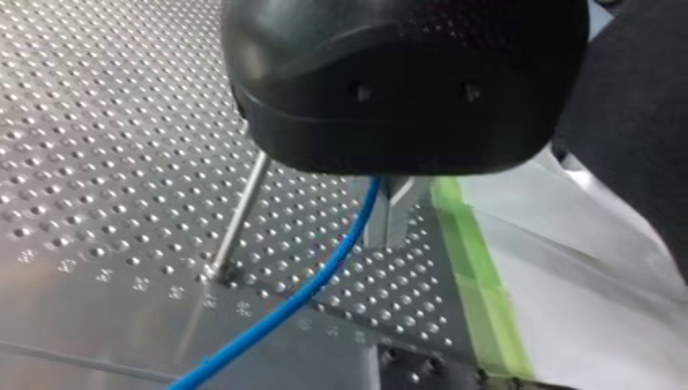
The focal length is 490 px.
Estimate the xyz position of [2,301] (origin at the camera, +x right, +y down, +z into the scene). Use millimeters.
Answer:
(-171, 45, 243)

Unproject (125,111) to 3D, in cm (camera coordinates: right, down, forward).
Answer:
(-18.0, -8.0, 39.9)

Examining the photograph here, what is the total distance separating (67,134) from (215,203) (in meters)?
0.113

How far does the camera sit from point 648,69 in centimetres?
75.2

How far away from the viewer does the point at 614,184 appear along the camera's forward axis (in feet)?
2.620

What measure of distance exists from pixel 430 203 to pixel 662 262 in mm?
388

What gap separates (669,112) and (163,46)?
694mm

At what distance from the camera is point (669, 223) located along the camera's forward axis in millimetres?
722

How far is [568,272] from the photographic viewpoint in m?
0.522

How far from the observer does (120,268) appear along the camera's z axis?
11.28 inches

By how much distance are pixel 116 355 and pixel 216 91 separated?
0.299 meters

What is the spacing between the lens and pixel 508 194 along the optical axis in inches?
23.93

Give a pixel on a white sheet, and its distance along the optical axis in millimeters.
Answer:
(584, 309), 479 millimeters

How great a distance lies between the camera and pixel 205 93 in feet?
1.539

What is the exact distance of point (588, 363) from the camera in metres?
0.415

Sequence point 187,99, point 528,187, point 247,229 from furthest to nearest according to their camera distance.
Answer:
point 528,187 > point 187,99 > point 247,229

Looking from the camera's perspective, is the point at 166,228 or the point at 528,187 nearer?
the point at 166,228

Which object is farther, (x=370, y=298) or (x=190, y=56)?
(x=190, y=56)
